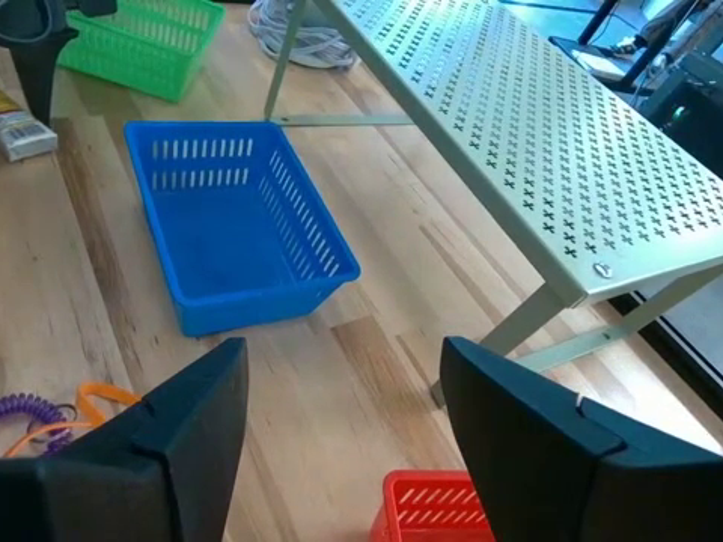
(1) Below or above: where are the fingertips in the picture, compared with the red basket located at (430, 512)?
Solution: above
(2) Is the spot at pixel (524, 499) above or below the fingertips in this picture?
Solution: below
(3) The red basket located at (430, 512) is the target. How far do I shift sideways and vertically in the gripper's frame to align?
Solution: 5 cm right and 15 cm down
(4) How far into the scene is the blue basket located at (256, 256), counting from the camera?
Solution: 35 cm
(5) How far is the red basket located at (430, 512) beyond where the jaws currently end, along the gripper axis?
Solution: 9 cm
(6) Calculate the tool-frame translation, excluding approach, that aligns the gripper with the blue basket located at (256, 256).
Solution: 5 cm left and 6 cm down
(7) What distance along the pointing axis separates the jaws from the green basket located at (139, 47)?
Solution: 35 cm
